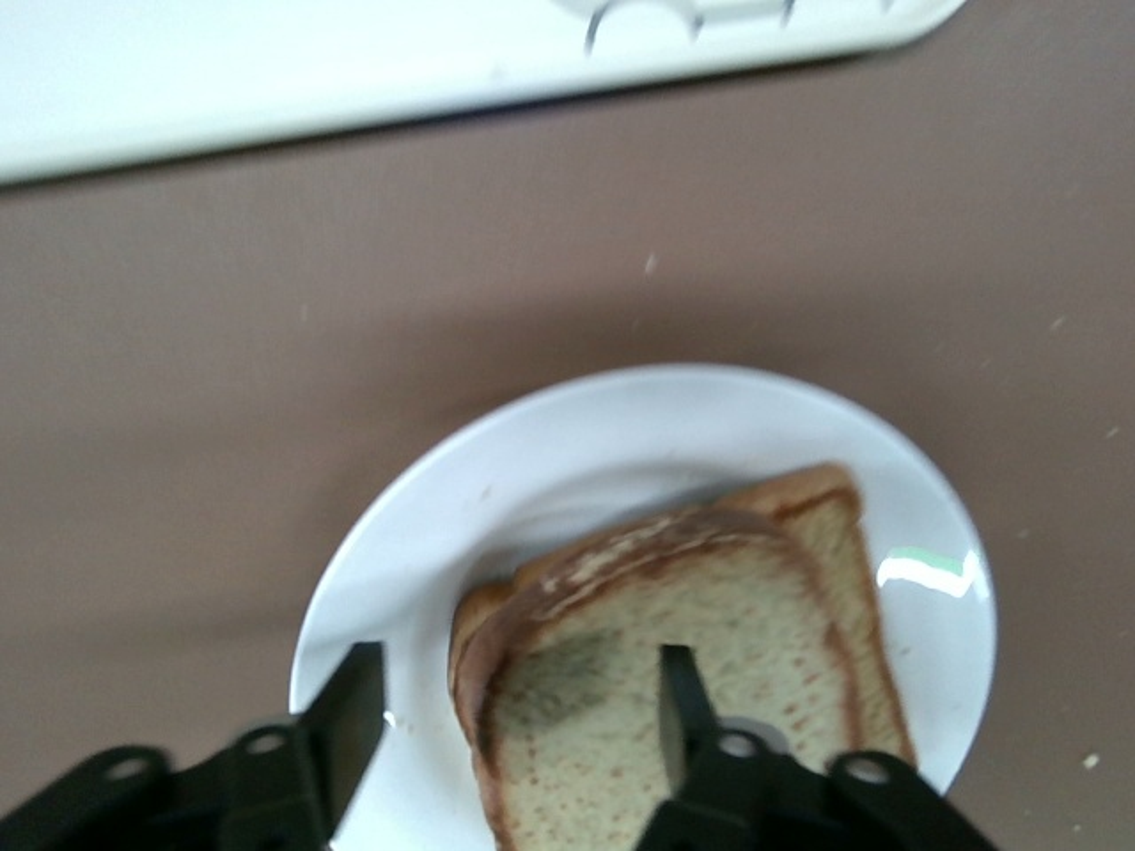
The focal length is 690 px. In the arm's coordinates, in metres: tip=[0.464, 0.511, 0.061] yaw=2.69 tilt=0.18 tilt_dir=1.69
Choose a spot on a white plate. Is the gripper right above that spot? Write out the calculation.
White plate: at (593, 451)
Where the gripper would land: (525, 661)
Error right in the picture ≈ 0.023 m
Error up in the picture ≈ 0.041 m
Picture right, in the arm's axes = (cos(yaw), sin(yaw)) = (cos(2.69), sin(2.69)) = (-0.900, 0.436)
Picture up, in the arm's axes = (-sin(yaw), cos(yaw)) = (-0.436, -0.900)
Move = error right × picture right + error up × picture up = 0.023 × (-0.900, 0.436) + 0.041 × (-0.436, -0.900) = (-0.039, -0.027) m
Goal = tip + move = (0.464, 0.511) + (-0.039, -0.027) = (0.425, 0.484) m
Distance to move = √((-0.039)² + (-0.027)²) = 0.047 m
Lined up (within 0.02 m)? 0.047 ≥ 0.02, so no
